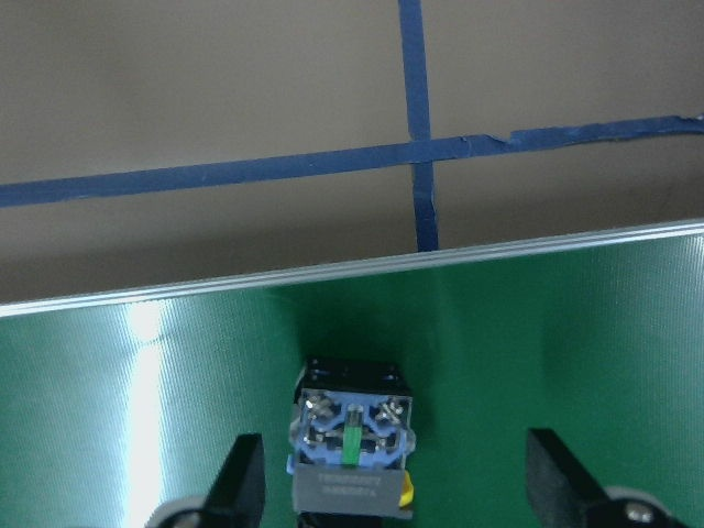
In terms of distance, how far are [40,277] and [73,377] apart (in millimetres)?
88

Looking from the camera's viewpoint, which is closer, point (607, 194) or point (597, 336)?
point (597, 336)

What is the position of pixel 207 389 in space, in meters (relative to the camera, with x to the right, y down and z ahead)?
(-0.049, 0.042, 0.173)

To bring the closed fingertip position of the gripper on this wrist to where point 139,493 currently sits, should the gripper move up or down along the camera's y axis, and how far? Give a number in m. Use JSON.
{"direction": "down", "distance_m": 0.021}

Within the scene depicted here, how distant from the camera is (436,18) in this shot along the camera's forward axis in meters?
0.223

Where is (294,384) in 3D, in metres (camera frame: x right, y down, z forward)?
(-0.020, 0.040, 0.173)

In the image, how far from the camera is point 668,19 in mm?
226

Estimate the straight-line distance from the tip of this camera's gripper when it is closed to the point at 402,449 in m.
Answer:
0.004

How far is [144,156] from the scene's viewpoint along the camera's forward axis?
228mm

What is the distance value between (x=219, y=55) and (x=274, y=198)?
0.216 feet

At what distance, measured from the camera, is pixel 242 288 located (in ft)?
0.553

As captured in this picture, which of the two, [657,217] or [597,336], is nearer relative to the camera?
[597,336]

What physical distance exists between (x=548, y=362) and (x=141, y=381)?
0.138 metres

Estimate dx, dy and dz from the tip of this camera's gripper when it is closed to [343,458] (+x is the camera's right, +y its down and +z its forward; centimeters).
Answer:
(-1.5, 0.2, -0.3)

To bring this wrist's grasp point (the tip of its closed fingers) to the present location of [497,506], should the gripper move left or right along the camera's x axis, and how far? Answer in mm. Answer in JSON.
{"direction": "right", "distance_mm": 39}

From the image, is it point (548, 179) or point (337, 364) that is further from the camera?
point (548, 179)

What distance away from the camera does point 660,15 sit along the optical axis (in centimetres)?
22.6

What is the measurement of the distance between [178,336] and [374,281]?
0.222 ft

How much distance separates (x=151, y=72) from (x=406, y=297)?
0.152m

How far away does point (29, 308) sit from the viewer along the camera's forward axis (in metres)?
0.167

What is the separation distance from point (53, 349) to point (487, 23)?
0.705ft

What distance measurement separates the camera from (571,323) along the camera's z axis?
0.173 metres

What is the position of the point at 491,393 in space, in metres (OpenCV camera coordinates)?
(0.047, 0.044, 0.176)

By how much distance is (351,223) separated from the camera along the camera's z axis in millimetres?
235

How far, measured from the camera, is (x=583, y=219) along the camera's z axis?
0.238 meters
